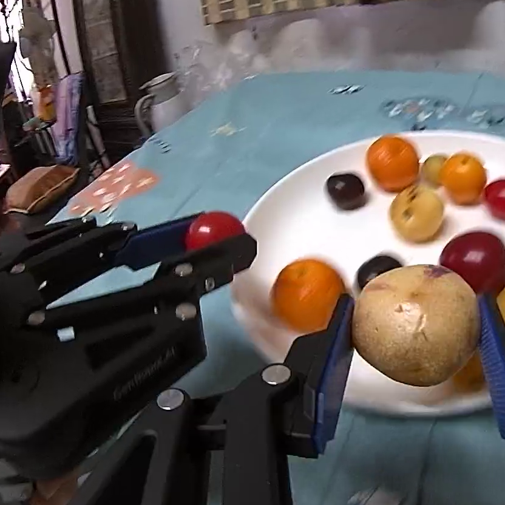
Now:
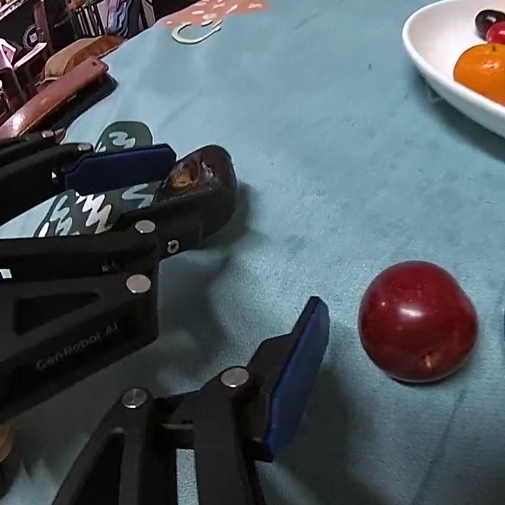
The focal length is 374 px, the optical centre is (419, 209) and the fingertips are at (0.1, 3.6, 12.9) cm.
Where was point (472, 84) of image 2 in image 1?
[288, 314]
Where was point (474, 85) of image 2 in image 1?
[289, 315]
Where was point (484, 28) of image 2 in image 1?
[335, 196]
